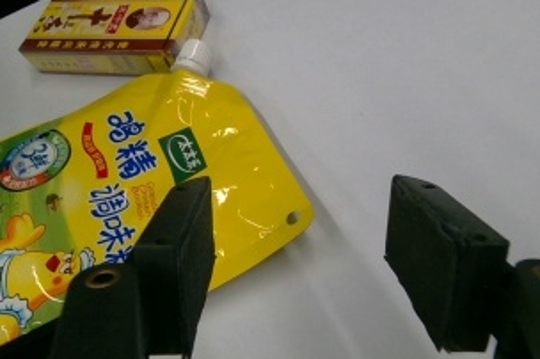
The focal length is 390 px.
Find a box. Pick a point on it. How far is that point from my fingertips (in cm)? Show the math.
Where the fingertips would meet: pixel (298, 200), depth ≈ 11.2 cm
Box: pixel (114, 31), depth ≈ 25.1 cm
Ahead = object depth − fingertip depth = 25.1 − 11.2 = 13.9 cm
Right of the fingertips ≈ -10.9 cm
Down from the fingertips ≈ -10.2 cm
Distance = √(ahead² + right² + down²) = √(13.9² + (-10.9)² + (-10.2)²) = 20.4 cm
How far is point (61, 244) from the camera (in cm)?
18.8
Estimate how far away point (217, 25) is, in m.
0.267
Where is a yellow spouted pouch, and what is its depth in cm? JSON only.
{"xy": [36, 208], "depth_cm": 19.9}
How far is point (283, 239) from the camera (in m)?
0.166
